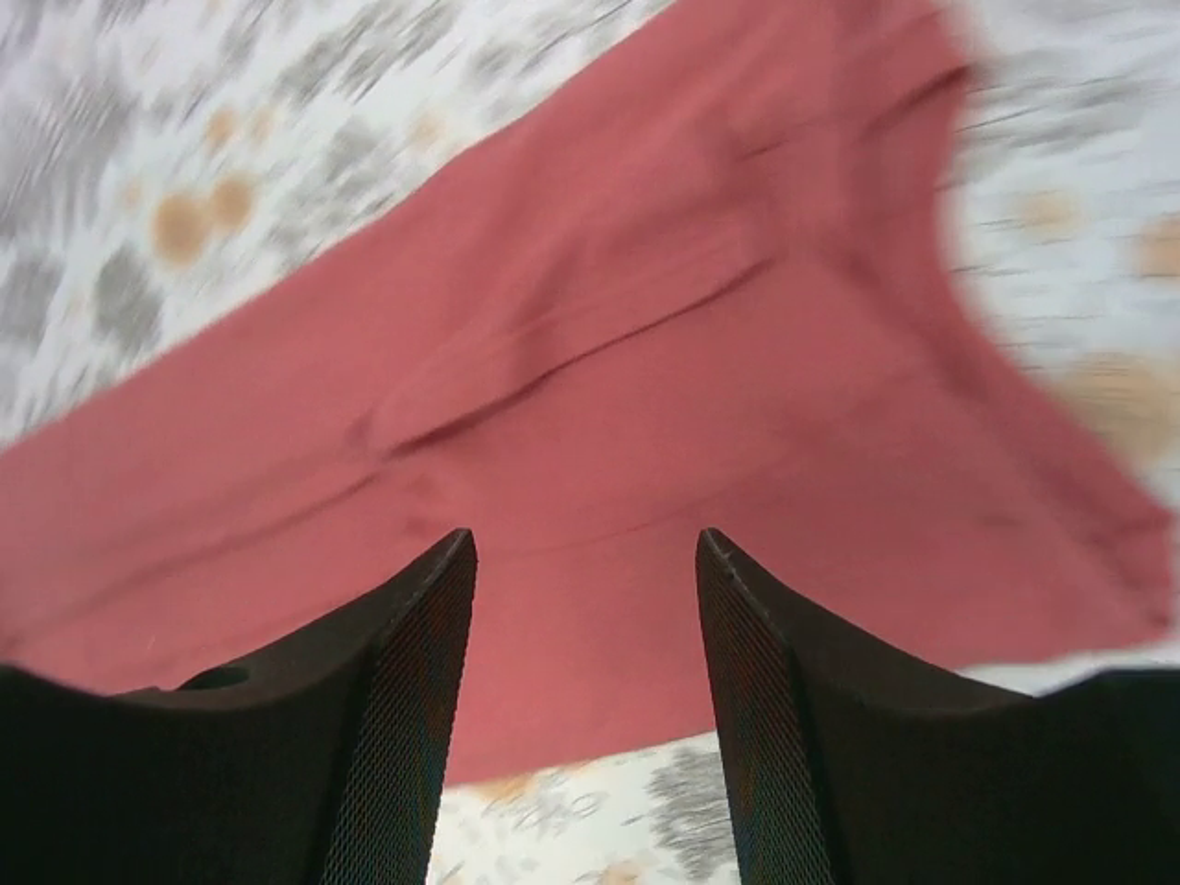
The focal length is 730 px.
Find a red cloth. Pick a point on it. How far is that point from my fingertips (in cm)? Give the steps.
Where the fingertips would meet: at (583, 544), depth ≈ 14.9 cm
Red cloth: at (660, 318), depth ≈ 28.5 cm
Forward = object depth - fingertip depth = 28.5 - 14.9 = 13.6 cm
Right of the fingertips ≈ 2.9 cm
Down from the fingertips ≈ -7.1 cm
Distance = √(forward² + right² + down²) = √(13.6² + 2.9² + (-7.1)²) = 15.6 cm
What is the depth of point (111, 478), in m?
0.423
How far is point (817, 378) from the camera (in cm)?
26.6
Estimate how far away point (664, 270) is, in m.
0.283
